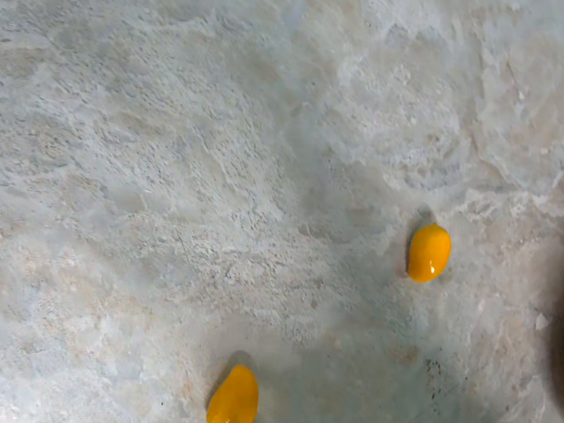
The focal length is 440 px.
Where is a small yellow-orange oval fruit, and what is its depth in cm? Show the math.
Location: (431, 242)
Edge pixels: (426, 281), (432, 224)
Apparent span = √((432 - 426)² + (281 - 224)²) = 57 px
Real span ≈ 3.8 cm
Depth = focal length × real span / apparent span = 440 × 3.8 / 57 = 29.3 cm
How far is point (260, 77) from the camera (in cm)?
25.9
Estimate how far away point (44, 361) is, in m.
0.220
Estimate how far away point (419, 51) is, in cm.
31.1
